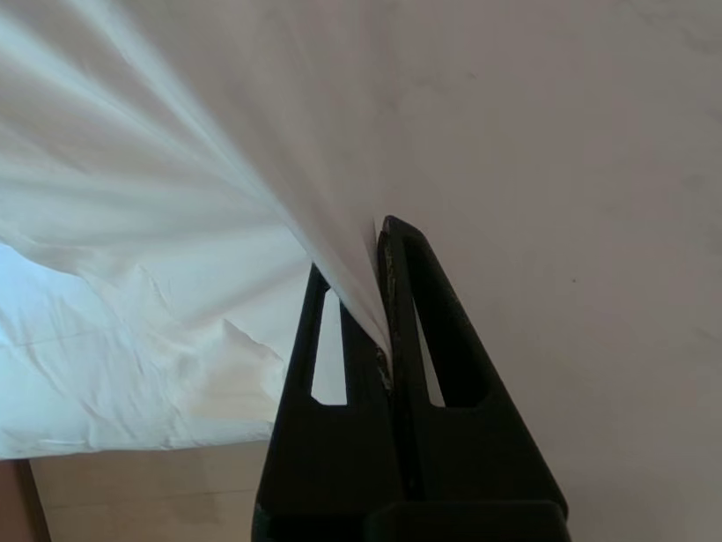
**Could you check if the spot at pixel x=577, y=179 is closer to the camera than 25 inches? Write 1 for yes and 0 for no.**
1

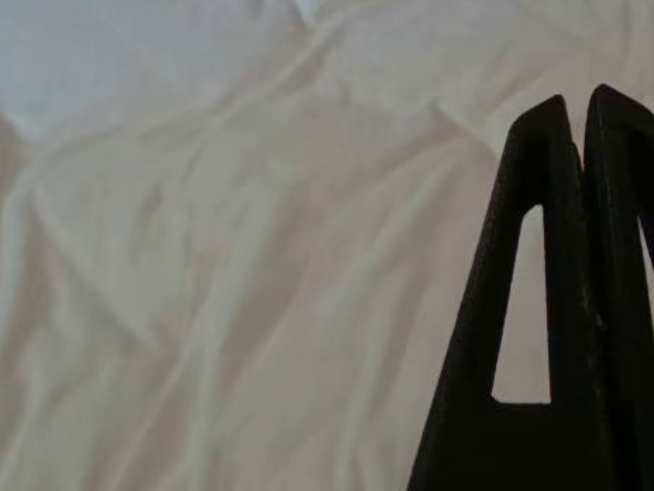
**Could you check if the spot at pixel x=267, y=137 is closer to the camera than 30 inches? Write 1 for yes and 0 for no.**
1

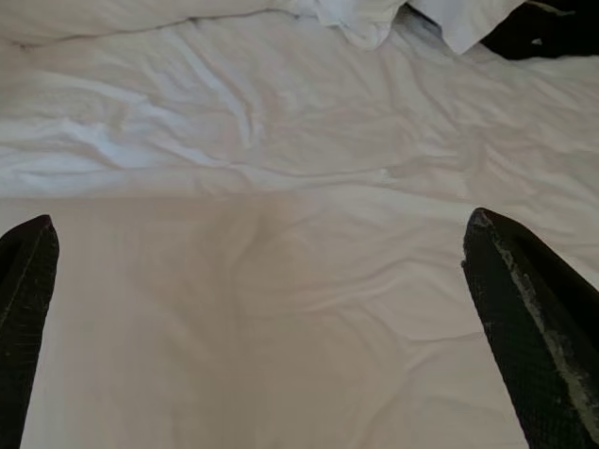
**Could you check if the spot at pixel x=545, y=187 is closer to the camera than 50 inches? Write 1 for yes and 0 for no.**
1

